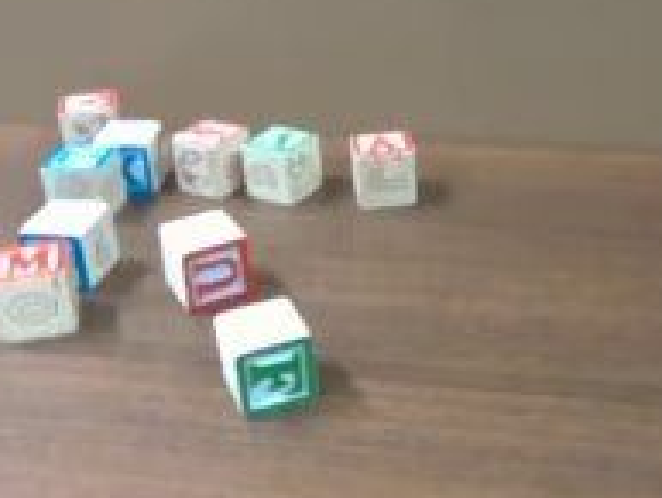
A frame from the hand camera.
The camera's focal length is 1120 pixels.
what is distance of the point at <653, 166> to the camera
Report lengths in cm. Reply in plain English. The camera is separated from the point at <653, 166> by 59.0cm.
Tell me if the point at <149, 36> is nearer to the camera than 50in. yes
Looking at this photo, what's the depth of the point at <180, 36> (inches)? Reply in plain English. The point at <180, 36> has a depth from the camera of 26.0in.
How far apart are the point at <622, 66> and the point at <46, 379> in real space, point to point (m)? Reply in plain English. A straight line from the point at <622, 66> to the point at <46, 379> would be 0.332m long.
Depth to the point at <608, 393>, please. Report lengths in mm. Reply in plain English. From where the picture was taken, the point at <608, 393> is about 421mm away.
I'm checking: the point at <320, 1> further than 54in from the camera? no
